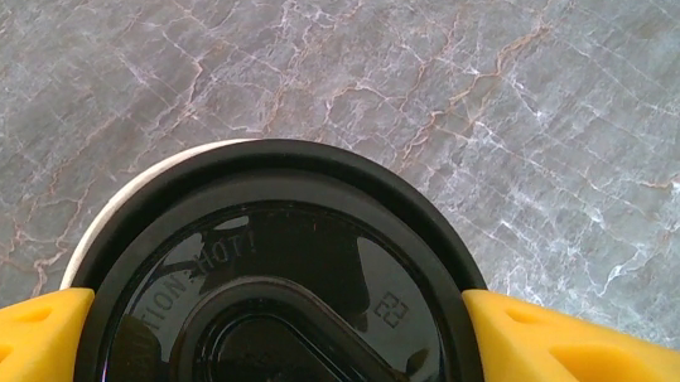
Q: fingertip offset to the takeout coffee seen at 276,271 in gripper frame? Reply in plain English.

To get to the takeout coffee seen at 276,271: 0.0 centimetres right, 1.2 centimetres up and 0.1 centimetres back.

